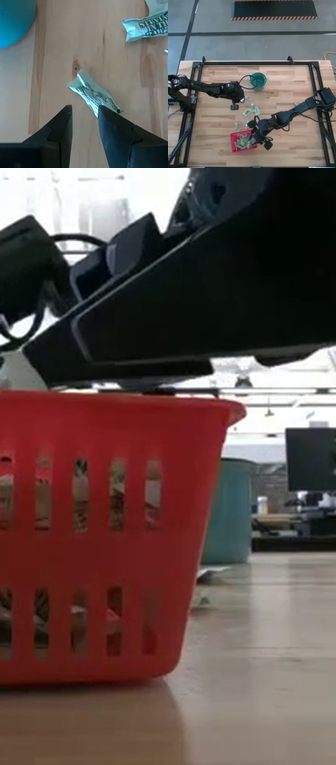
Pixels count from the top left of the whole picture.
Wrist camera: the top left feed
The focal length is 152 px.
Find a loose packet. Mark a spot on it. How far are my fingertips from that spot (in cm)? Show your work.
Where the fingertips would meet: pixel (85, 111), depth ≈ 11.0 cm
Loose packet: pixel (94, 95), depth ≈ 13.8 cm
Ahead = object depth - fingertip depth = 13.8 - 11.0 = 2.8 cm
Right of the fingertips ≈ 1.1 cm
Down from the fingertips ≈ -1.0 cm
Straight-line distance = √(ahead² + right² + down²) = √(2.8² + 1.1² + (-1.0)²) = 3.2 cm
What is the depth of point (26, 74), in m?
0.163
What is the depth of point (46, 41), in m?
0.165
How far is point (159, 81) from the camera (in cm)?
13.4
